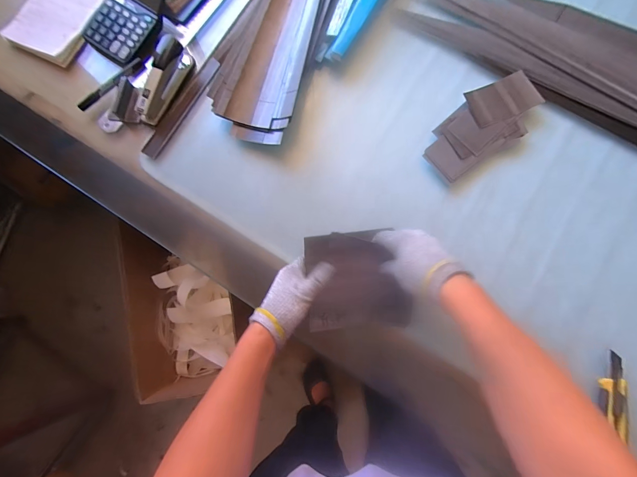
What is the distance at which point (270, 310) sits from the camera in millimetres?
383

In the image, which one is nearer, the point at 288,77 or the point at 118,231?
the point at 288,77

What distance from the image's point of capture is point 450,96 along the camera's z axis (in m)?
0.551

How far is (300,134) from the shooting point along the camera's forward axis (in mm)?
558

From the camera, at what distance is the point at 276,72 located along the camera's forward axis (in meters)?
0.549

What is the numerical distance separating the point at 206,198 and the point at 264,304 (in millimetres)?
240

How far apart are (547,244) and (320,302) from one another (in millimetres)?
388

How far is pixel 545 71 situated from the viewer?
554 mm

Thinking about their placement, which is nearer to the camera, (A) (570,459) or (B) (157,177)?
(A) (570,459)

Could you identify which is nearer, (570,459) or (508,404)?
(570,459)

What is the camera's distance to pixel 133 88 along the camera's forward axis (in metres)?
0.572

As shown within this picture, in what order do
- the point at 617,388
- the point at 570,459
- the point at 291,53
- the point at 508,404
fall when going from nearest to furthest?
1. the point at 570,459
2. the point at 508,404
3. the point at 617,388
4. the point at 291,53

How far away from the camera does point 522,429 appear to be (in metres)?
0.269

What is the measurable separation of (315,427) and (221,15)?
98.2 cm

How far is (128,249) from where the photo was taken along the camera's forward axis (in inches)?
32.63

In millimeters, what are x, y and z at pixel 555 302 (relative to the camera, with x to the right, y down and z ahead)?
(368, 99, 471)

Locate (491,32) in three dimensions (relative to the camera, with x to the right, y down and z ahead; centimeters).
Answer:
(33.2, -39.7, 58.4)

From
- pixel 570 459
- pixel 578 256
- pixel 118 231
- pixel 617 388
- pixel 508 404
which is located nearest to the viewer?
pixel 570 459

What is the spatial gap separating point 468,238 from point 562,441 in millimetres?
311

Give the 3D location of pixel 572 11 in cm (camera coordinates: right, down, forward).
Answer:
(49.5, -44.3, 59.2)

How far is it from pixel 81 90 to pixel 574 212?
968mm

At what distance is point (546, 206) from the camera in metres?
0.515

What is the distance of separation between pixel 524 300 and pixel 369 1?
2.039 ft
